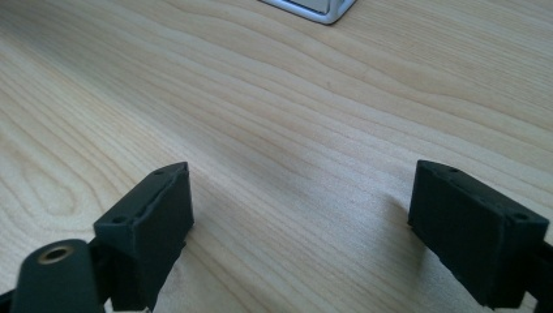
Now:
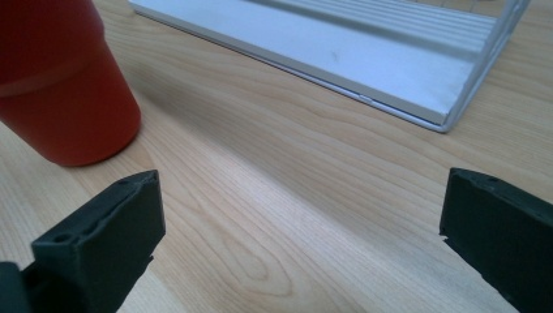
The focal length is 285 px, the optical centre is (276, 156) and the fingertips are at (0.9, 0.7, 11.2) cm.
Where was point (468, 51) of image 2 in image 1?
out of view
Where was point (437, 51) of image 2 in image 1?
out of view
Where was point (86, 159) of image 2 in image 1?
out of view
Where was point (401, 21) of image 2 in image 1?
out of view
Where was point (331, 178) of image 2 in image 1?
[183, 84]
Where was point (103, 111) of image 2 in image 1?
out of view
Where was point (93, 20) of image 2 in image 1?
out of view
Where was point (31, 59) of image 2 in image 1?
out of view
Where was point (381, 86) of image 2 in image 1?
out of view
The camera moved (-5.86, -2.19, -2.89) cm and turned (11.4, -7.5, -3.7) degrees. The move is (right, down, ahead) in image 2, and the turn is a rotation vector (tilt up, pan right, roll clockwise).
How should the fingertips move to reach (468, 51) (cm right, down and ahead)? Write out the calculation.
Match in image 1: out of view, so can't triangulate
Depth ≈ 22.3 cm
Right of the camera ≈ 15.3 cm
Down from the camera ≈ -8.3 cm
From the fingertips = (right, down, depth) - fingertips = (15.3, -8.3, 22.3) - (0.9, 0.7, 11.2) = (14.4, -9.0, 11.1) cm
If I closed now, would that point be between the fingertips? no
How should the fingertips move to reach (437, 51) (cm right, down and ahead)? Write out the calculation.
Match in image 1: out of view, so can't triangulate
Depth ≈ 22.6 cm
Right of the camera ≈ 13.0 cm
Down from the camera ≈ -8.4 cm
From the fingertips = (right, down, depth) - fingertips = (13.0, -8.4, 22.6) - (0.9, 0.7, 11.2) = (12.1, -9.1, 11.4) cm
If I closed now, would that point be between the fingertips? no
